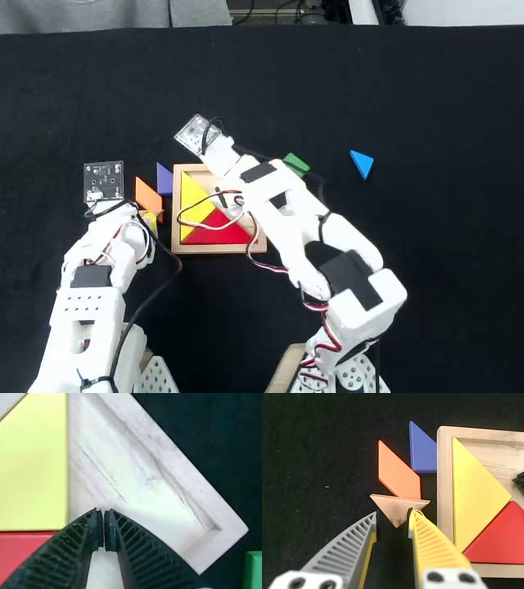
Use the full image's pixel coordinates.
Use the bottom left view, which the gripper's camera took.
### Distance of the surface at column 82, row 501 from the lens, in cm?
13.2 centimetres

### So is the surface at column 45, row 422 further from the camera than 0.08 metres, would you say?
yes

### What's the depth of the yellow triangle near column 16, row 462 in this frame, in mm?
118 millimetres

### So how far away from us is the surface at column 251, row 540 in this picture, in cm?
14.6 centimetres

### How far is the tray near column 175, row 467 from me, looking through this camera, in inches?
5.2 inches

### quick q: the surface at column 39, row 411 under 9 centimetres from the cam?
no

